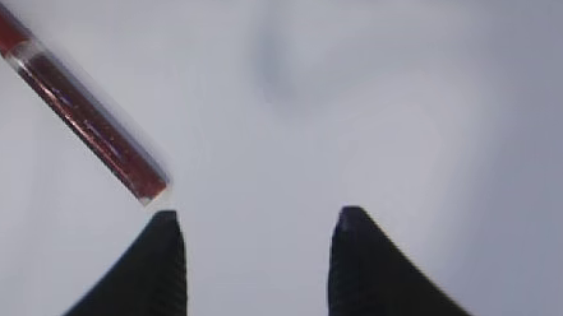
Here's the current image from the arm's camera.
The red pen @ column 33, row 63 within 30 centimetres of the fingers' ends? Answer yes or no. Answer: yes
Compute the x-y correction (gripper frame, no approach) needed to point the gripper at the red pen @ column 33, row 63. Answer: 10.2 centimetres to the left / 3.7 centimetres down
